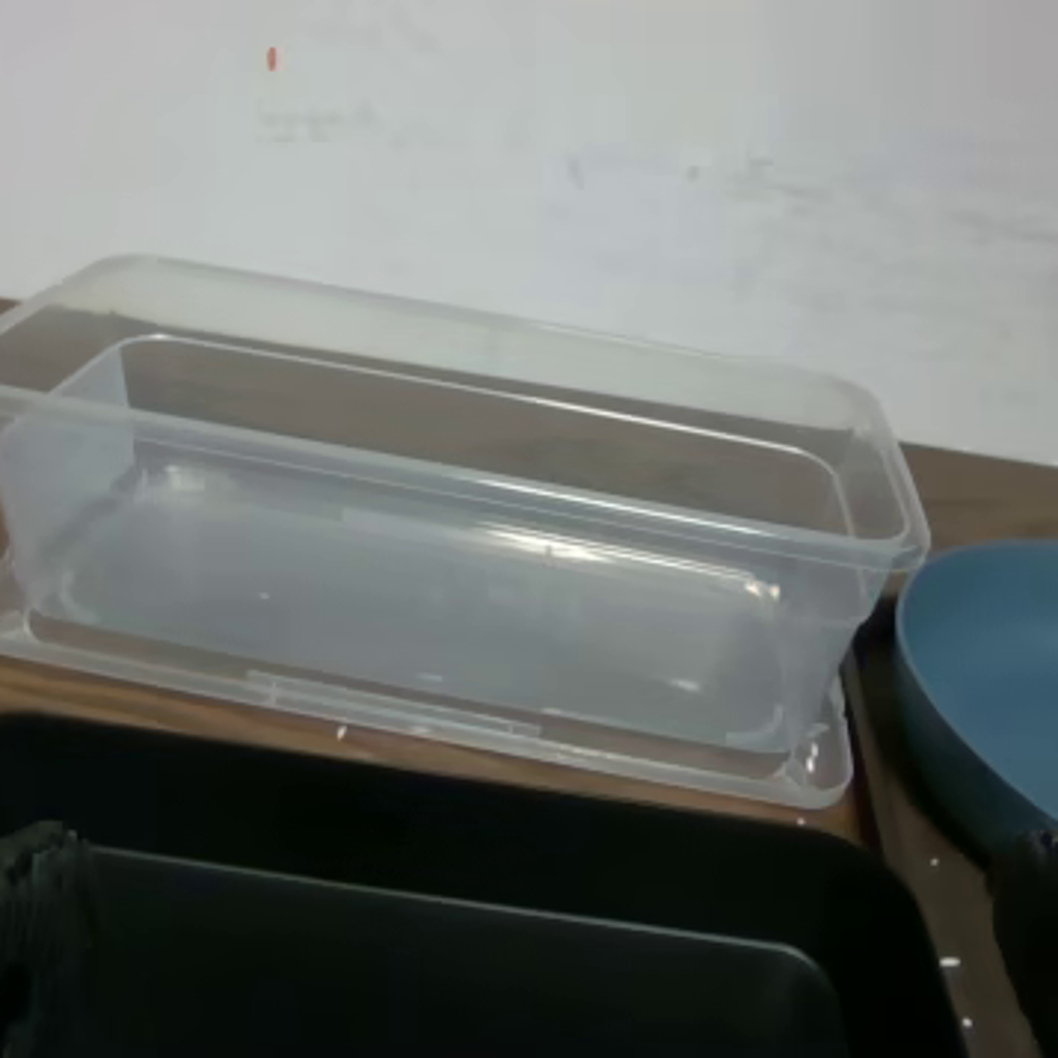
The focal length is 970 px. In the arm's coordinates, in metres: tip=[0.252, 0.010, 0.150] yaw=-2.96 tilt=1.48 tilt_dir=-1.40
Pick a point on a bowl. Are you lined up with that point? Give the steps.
Bowl: pixel (1015, 606)
Going straight down, the gripper lands: below the picture
Offset right in the picture ≈ 0.222 m
Offset up in the picture ≈ 0.269 m
Picture right, in the arm's axes = (cos(yaw), sin(yaw)) = (cos(-2.96), sin(-2.96)) = (-0.984, -0.181)
Picture up, in the arm's axes = (-sin(yaw), cos(yaw)) = (0.181, -0.984)
Move = offset right × picture right + offset up × picture up = 0.222 × (-0.984, -0.181) + 0.269 × (0.181, -0.984) = (-0.170, -0.305) m
New position = tip + move = (0.252, 0.010) + (-0.170, -0.305) = (0.082, -0.295) m
Distance to move = √((-0.170)² + (-0.305)²) = 0.349 m
Lined up (within 0.02 m)? 0.349 ≥ 0.02, so no
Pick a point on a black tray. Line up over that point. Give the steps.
Black tray: pixel (374, 914)
Going straight down, the gripper lands: below the picture
Offset right in the picture ≈ -0.022 m
Offset up in the picture ≈ 0.111 m
Picture right, in the arm's axes = (cos(yaw), sin(yaw)) = (cos(-2.96), sin(-2.96)) = (-0.984, -0.181)
Picture up, in the arm's axes = (-sin(yaw), cos(yaw)) = (0.181, -0.984)
Move = offset right × picture right + offset up × picture up = -0.022 × (-0.984, -0.181) + 0.111 × (0.181, -0.984) = (0.042, -0.105) m
New position = tip + move = (0.252, 0.010) + (0.042, -0.105) = (0.294, -0.095) m
Distance to move = √(0.042² + (-0.105)²) = 0.113 m
Lined up before the move (within 0.02 m)? 0.113 ≥ 0.02, so no
